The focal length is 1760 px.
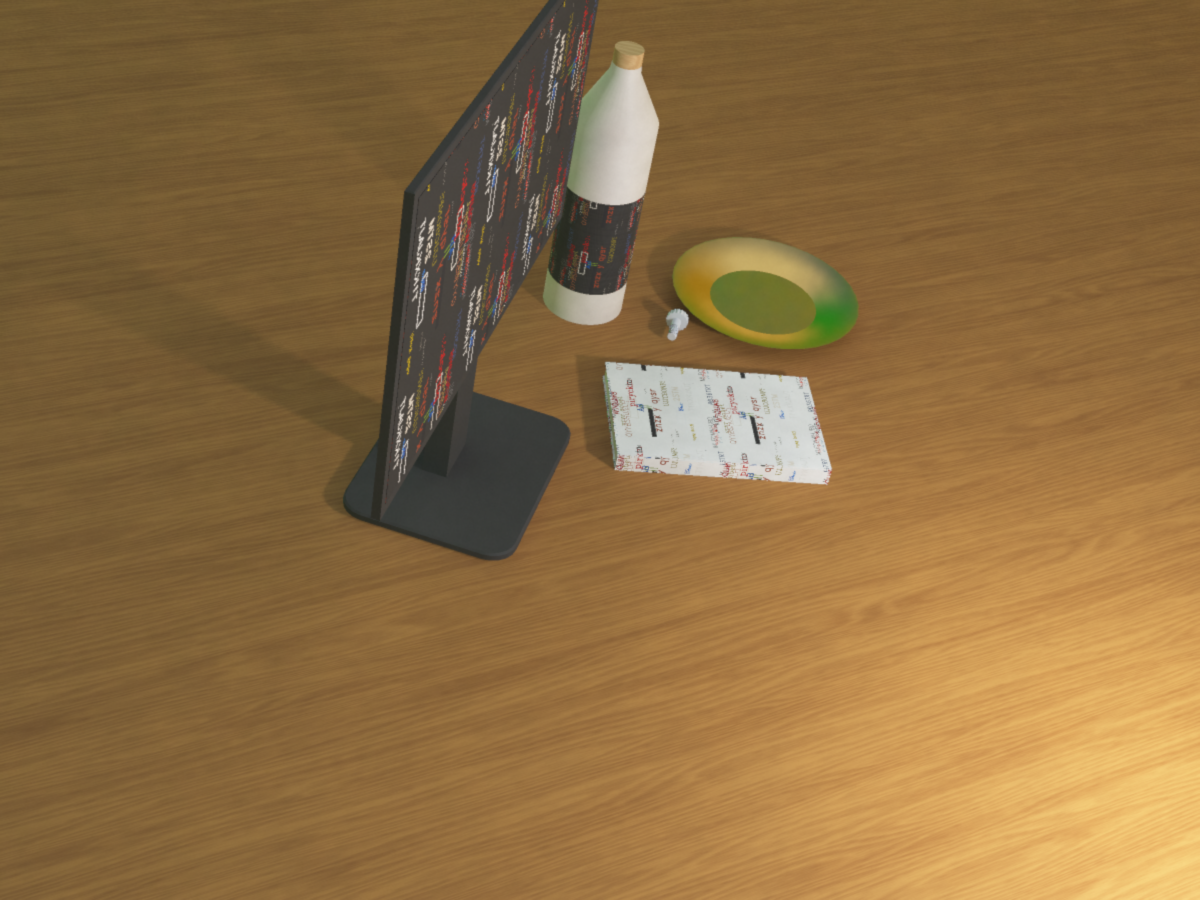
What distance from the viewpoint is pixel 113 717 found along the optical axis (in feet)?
4.611

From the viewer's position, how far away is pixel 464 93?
2.255m

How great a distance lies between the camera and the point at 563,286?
189.1cm

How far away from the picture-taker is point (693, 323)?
6.390 ft

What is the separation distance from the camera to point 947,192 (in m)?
2.259

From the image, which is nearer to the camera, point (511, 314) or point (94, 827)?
point (94, 827)

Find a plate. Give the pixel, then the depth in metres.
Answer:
(765, 293), 2.008 metres

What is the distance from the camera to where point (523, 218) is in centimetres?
160.6

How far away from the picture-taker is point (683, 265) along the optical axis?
200.1 cm

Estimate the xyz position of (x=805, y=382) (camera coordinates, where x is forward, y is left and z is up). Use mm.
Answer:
(1865, -218, 72)

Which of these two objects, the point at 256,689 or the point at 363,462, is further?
the point at 363,462

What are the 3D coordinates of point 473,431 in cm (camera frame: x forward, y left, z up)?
(173.1, 12.5, 1.8)

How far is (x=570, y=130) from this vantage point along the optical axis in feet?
5.574

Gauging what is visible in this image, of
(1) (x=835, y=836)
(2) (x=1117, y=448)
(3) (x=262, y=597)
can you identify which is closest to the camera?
(1) (x=835, y=836)

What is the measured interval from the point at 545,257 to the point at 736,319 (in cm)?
23.0

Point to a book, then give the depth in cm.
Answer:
[714, 424], 178.6 cm

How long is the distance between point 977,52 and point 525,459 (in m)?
1.232

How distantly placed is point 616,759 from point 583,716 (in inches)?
2.02

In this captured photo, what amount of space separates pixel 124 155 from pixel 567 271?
553mm
